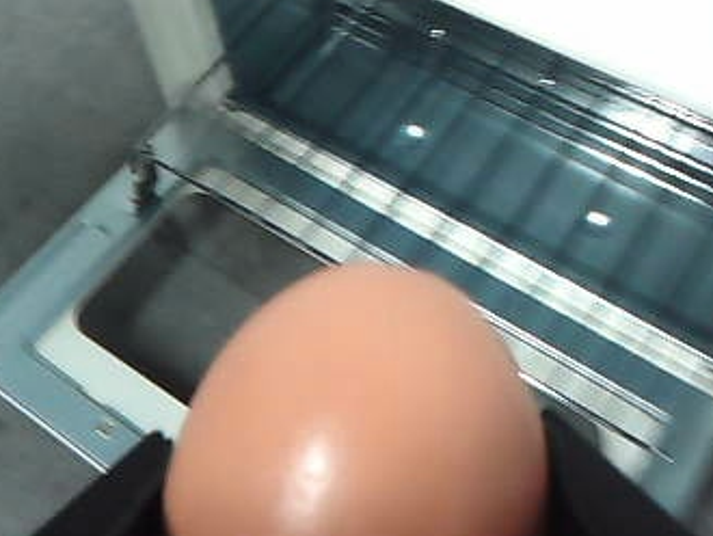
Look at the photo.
Find the reddish-brown egg and give the pixel.
Answer: (353, 506)
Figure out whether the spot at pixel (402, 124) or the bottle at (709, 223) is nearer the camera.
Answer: I can't answer that: there isn't a bottle in the photo.
Where along the depth axis is the spot at pixel (331, 240), counting from the camera in millimeters? Roughly is fine.
Answer: 484 mm
